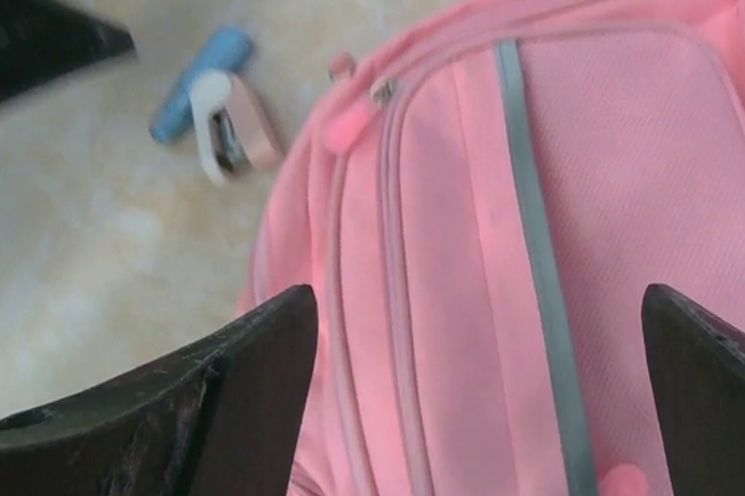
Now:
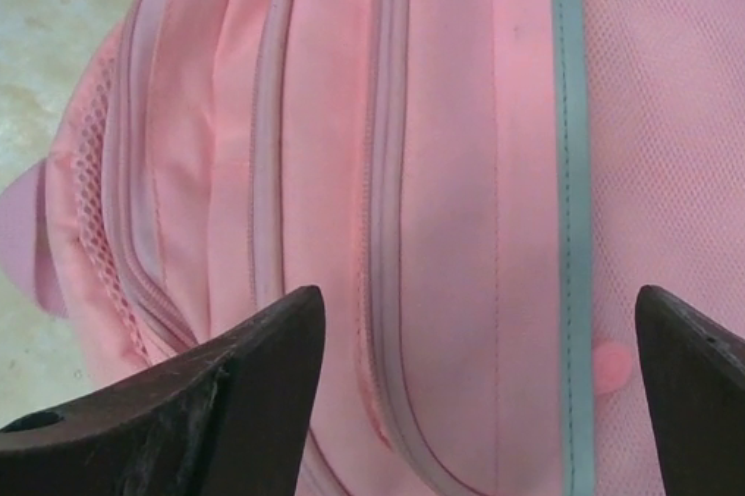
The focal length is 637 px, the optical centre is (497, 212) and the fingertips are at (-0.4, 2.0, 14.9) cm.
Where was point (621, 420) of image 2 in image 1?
out of view
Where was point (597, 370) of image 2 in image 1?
[609, 494]
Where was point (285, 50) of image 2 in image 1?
[339, 273]
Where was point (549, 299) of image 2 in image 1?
[551, 437]
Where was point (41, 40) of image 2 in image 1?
[224, 280]
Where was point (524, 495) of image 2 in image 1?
out of view
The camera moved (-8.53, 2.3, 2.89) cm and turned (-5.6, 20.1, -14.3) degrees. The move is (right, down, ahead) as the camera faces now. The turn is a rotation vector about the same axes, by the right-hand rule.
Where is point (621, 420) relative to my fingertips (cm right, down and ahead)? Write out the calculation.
Same point in image 1: out of view, so can't triangulate
Depth: about 18.3 cm
Right of the camera = (x - centre x) * depth / focal length = (621 - 497) * 18.3 / 637 = 3.6 cm
Down from the camera = (y - centre y) * depth / focal length = (420 - 212) * 18.3 / 637 = 6.0 cm
Offset = (right, down, depth) - fingertips = (3.6, 6.0, 18.3) - (-0.4, 2.0, 14.9) = (4.0, 4.0, 3.4) cm
If I closed now, would that point be between the fingertips? no
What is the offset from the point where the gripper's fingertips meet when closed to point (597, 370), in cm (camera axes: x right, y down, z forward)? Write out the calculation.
Same point in image 1: (609, 494)
Lens distortion: small
Corrected for the turn = (609, 494) rotated by (5.6, -20.1, 14.3) degrees = (321, 418)
Parallax in x = 321 - 597 = -276 px
Pixels from centre = 321 - 497 = -176 px
Depth = (focal length * move right - pixels from centre * move ahead) / parallax = (637 * (-8.53) - (-176) * 2.89) / (-276) = (-5433.61 - (-508.64)) / (-276) = -4924.97 / (-276) = 17.8 cm
Right of the camera = (x - centre x) * depth / focal length = (597 - 497) * 17.8 / 637 = 2.8 cm
Down from the camera = (y - centre y) * depth / focal length = (370 - 212) * 17.8 / 637 = 4.4 cm
Offset = (right, down, depth) - fingertips = (2.8, 4.4, 17.8) - (-0.4, 2.0, 14.9) = (3.2, 2.4, 2.9) cm
If I closed now, would that point be between the fingertips? no
